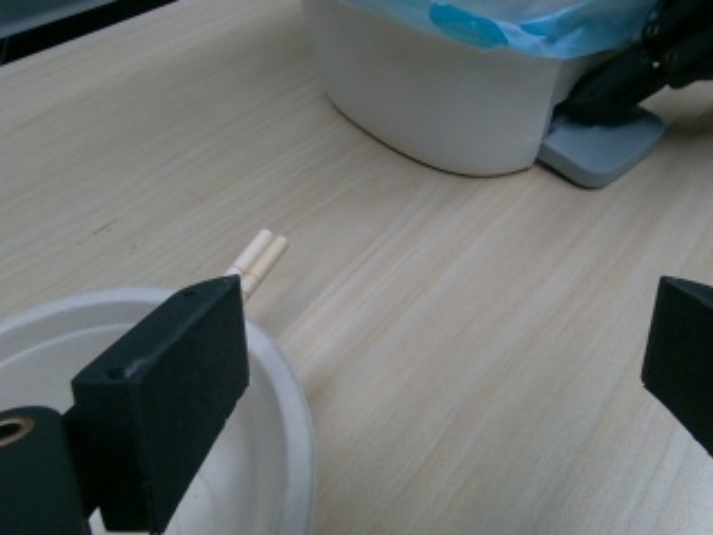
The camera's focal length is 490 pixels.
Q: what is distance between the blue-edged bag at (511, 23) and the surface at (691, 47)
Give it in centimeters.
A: Roughly 9.4 cm.
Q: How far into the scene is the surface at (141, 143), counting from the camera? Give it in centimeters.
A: It's about 31.0 cm away.
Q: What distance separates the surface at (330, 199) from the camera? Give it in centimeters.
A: Close to 25.5 cm.
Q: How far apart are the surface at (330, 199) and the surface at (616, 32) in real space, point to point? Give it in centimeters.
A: Close to 15.4 cm.
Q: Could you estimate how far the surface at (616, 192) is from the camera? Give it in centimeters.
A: Looks like 23.3 cm.
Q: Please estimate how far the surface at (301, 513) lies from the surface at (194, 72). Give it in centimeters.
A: The distance is about 34.4 cm.
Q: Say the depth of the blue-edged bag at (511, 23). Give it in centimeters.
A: 17.8 cm or so.
